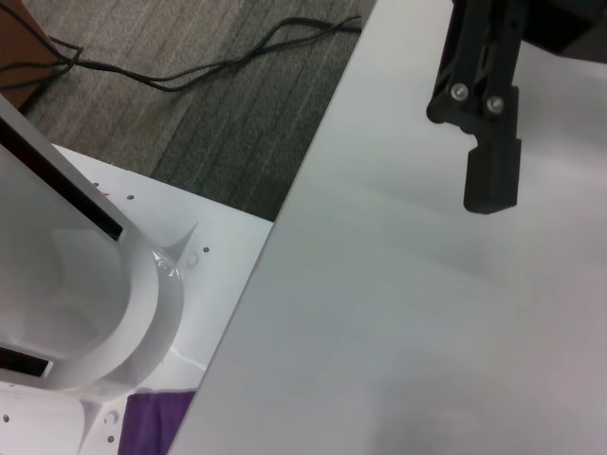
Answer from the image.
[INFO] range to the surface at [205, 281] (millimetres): 740
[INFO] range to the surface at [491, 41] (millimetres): 143
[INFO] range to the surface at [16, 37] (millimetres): 1085
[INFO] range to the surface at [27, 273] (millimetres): 469
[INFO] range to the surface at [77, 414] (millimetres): 682
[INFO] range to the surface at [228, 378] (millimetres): 208
